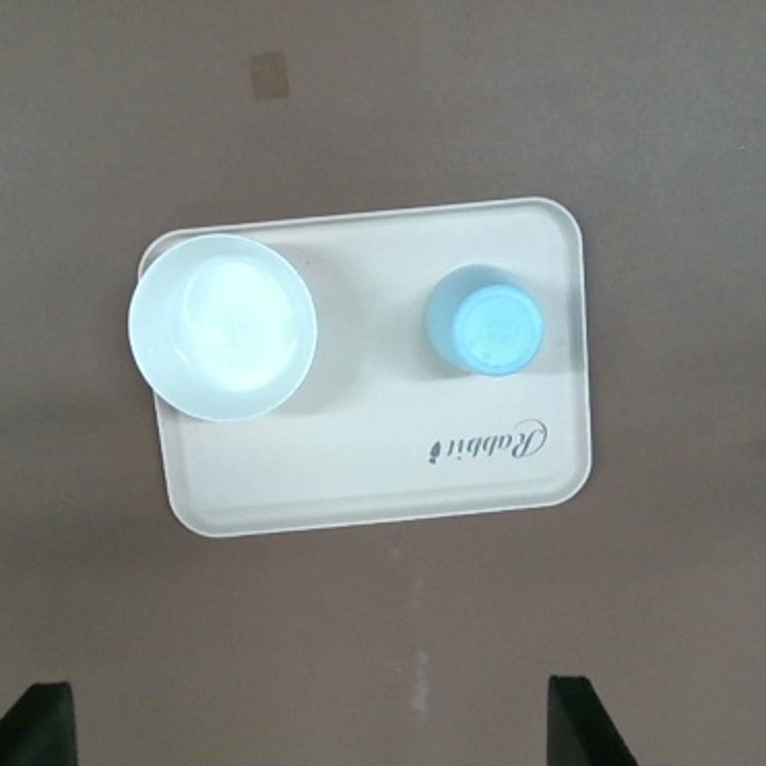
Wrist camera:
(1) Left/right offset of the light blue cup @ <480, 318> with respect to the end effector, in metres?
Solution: right 0.076
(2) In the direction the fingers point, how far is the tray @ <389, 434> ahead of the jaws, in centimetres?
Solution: 41.7
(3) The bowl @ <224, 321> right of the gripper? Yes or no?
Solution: no
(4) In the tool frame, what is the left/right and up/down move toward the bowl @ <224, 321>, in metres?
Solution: left 0.087 / up 0.076
